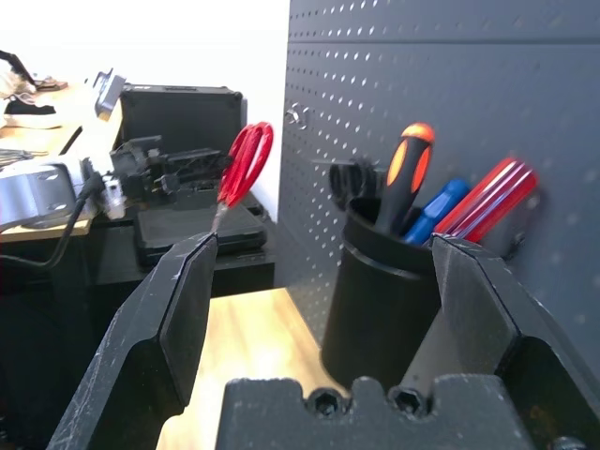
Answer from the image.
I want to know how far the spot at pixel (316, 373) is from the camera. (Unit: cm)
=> 51.8cm
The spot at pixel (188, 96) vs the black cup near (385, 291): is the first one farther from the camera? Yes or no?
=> yes
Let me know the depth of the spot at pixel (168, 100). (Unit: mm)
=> 1399mm
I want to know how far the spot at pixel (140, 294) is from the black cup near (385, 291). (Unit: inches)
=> 6.0in
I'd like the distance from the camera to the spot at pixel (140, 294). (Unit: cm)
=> 8.9cm
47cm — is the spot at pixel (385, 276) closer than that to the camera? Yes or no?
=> yes
